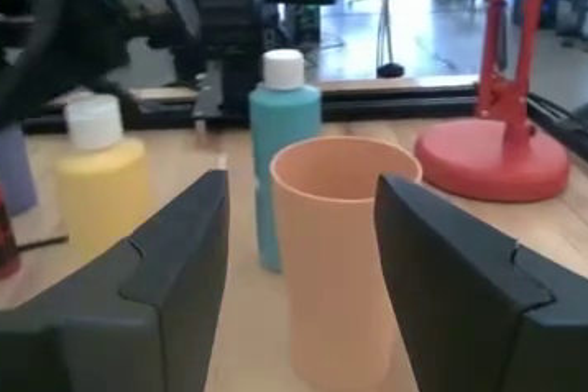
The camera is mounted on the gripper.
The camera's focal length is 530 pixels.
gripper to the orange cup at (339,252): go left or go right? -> right
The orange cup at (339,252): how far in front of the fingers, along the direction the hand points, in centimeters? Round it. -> around 12cm
